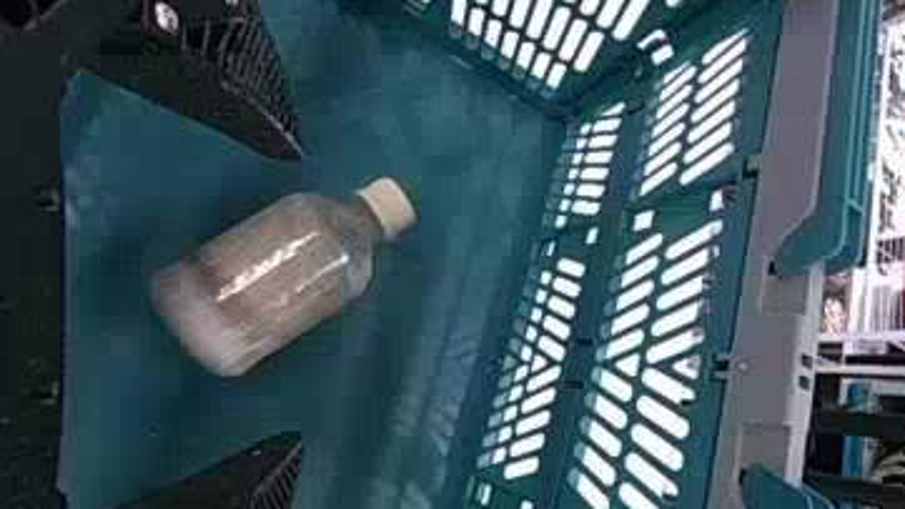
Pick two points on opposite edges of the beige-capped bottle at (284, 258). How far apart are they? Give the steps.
Physical size ≈ 6.0 cm
Opposite edges: (256, 214), (323, 317)
Apparent size = sqrt((323 - 256)^2 + (317 - 214)^2) = 123 px
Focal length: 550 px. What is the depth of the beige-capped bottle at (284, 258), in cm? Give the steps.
Depth = focal length * physical size / apparent size = 550 * 6.0 / 123 = 26.8 cm
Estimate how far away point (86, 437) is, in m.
0.28
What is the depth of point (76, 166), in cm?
28.4
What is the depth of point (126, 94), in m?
0.30
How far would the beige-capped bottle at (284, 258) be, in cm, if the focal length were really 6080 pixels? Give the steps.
Depth = focal length * physical size / apparent size = 6080 * 6.0 / 123 = 296.6 cm
